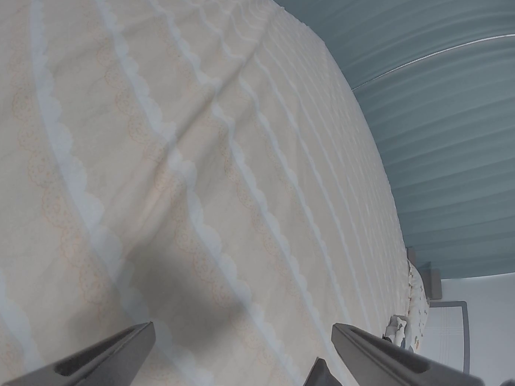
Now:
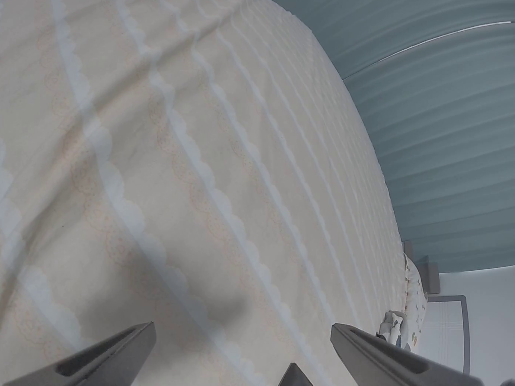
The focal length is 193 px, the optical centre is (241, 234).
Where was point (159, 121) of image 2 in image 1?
[224, 152]
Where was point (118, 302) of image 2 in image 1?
[203, 312]
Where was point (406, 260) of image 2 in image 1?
[410, 267]
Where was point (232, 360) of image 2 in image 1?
[279, 355]
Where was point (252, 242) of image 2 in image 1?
[294, 256]
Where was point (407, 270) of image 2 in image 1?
[410, 276]
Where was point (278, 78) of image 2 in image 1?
[305, 101]
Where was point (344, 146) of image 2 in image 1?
[357, 162]
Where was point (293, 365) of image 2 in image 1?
[319, 359]
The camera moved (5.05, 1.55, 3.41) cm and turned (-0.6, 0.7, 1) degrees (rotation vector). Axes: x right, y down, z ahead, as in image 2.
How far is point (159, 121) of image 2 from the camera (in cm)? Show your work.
In image 1: (224, 152)
Lens distortion: too large to triangulate
Estimated depth ≈ 14.2 cm
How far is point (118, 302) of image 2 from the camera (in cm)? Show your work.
In image 1: (203, 312)
Lens distortion: too large to triangulate
Estimated depth ≈ 11.0 cm
